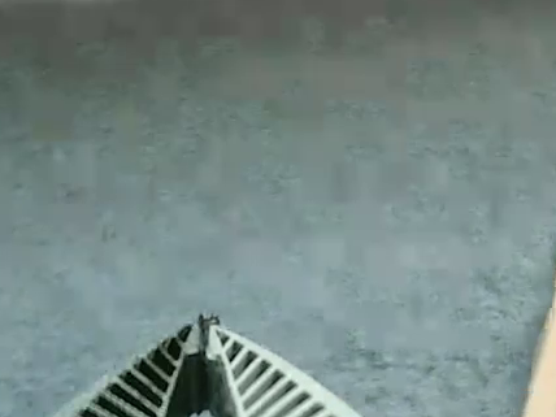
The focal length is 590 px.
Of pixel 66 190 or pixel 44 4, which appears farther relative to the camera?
pixel 44 4

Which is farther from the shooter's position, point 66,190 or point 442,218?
point 66,190

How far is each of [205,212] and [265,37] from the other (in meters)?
0.145

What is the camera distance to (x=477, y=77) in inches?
12.68

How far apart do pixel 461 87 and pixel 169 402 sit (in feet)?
0.863

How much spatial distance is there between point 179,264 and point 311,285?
0.057 m

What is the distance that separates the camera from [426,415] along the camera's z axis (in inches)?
7.76

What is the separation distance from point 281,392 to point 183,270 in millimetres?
150

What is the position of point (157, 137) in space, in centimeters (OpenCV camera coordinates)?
(-6.3, -3.8, 30.7)

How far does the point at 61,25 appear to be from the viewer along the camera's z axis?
39.3cm

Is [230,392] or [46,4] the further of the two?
[46,4]

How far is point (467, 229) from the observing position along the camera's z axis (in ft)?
0.826

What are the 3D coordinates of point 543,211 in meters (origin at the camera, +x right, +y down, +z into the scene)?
(0.111, 0.001, 0.256)

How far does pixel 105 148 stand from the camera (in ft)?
0.996

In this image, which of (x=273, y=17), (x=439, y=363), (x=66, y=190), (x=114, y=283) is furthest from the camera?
(x=273, y=17)

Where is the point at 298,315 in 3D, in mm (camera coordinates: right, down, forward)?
(8, 41, 227)

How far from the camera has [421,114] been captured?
0.305 metres

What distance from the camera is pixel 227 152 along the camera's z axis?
29.5 cm

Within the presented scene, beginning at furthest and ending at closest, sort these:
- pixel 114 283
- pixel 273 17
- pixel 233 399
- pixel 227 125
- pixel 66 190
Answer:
pixel 273 17, pixel 227 125, pixel 66 190, pixel 114 283, pixel 233 399

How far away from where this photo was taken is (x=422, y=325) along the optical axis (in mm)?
221

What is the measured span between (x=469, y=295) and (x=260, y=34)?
21.4cm

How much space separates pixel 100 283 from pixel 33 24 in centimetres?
23.8

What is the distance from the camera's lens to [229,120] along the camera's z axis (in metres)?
0.313
